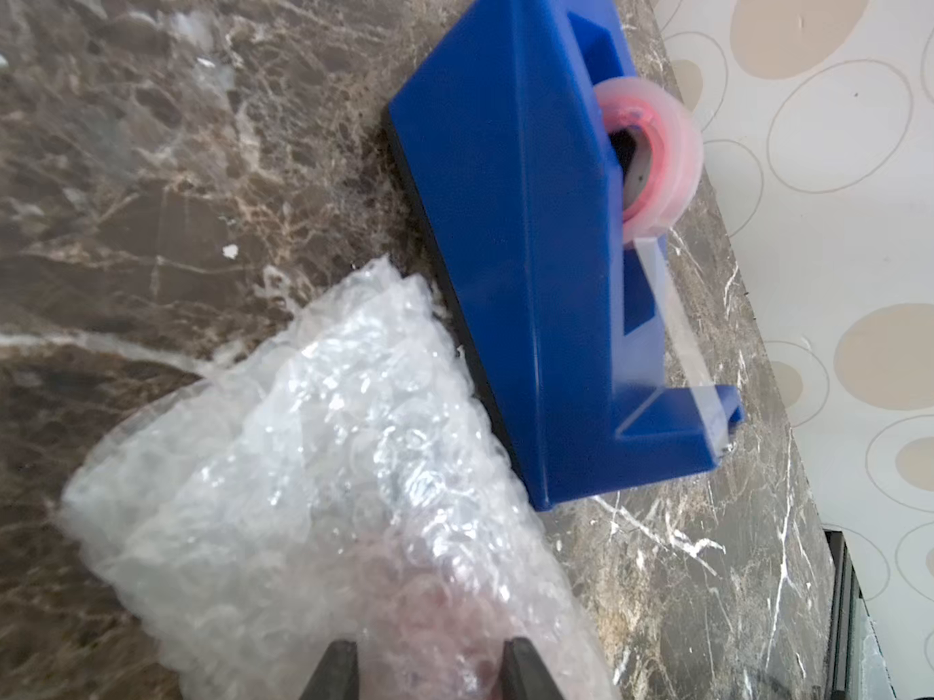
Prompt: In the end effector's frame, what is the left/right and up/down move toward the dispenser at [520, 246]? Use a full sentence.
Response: The end effector points straight at the dispenser at [520, 246] after shifting 30 mm right and 65 mm up.

